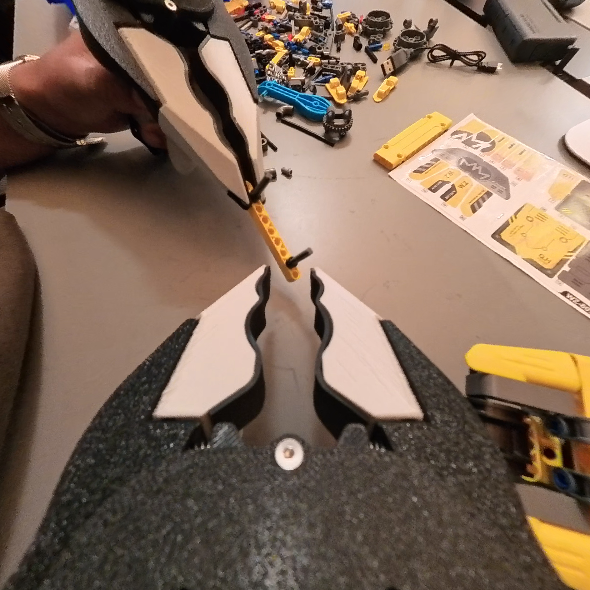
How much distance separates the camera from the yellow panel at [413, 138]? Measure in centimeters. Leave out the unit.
23.8
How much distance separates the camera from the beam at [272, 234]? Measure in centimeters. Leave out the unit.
16.5
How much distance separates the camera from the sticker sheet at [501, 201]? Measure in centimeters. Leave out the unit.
21.6
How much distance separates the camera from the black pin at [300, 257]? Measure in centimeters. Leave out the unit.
15.2
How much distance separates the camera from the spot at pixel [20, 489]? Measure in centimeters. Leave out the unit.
14.2
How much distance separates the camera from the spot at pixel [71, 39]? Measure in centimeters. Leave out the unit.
16.5
